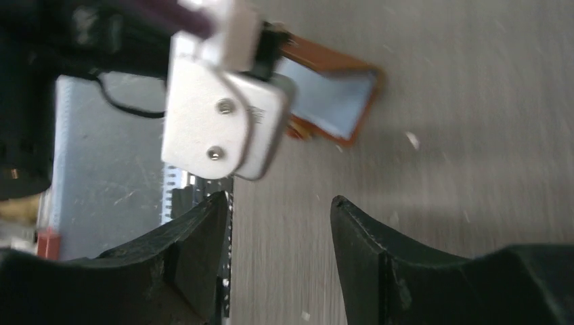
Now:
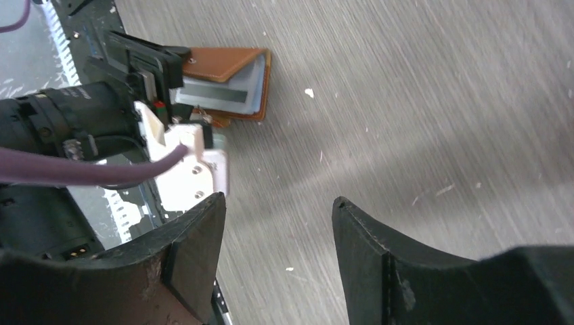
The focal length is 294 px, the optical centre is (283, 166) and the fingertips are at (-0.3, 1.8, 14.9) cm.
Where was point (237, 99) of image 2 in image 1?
[328, 114]
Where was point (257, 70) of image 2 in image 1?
[362, 87]
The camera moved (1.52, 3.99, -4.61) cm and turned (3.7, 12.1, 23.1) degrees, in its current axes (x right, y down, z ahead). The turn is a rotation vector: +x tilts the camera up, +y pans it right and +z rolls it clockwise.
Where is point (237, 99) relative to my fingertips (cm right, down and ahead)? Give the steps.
Same point in image 1: (328, 114)
Lens distortion: small
Corrected for the turn = (328, 114) rotated by (-3.7, -12.1, -23.1) degrees = (247, 132)
Parallax in y = 132 - 99 = 33 px
Pixels from centre = 132 - 166 = -34 px
Depth = (focal length * move down - pixels from centre * move ahead) / parallax = (294 * 3.99 - (-34) * (-4.61)) / 33 = (1173.06 - 156.74) / 33 = 1016.32 / 33 = 30.8 cm
Right of the camera = (x - centre x) * depth / focal length = (237 - 283) * 30.8 / 294 = -4.8 cm
Down from the camera = (y - centre y) * depth / focal length = (99 - 166) * 30.8 / 294 = -7.0 cm
Offset = (right, down, depth) - fingertips = (-4.8, -7.0, 30.8) - (-0.3, 1.8, 14.9) = (-4.5, -8.8, 15.9) cm
Between the fingers? no
